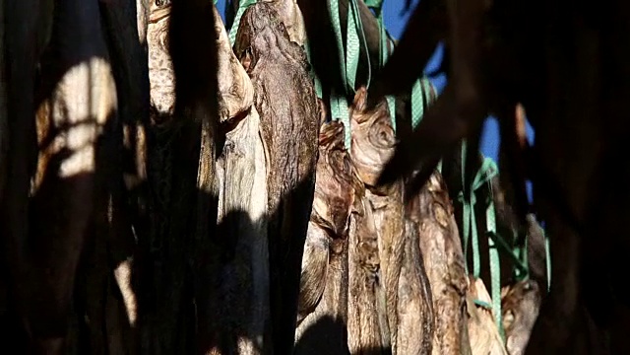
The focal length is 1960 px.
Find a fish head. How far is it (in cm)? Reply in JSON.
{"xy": [334, 180], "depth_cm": 289.1}
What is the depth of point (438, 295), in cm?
345.3
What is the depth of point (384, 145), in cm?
311.9
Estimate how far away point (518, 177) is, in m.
1.703
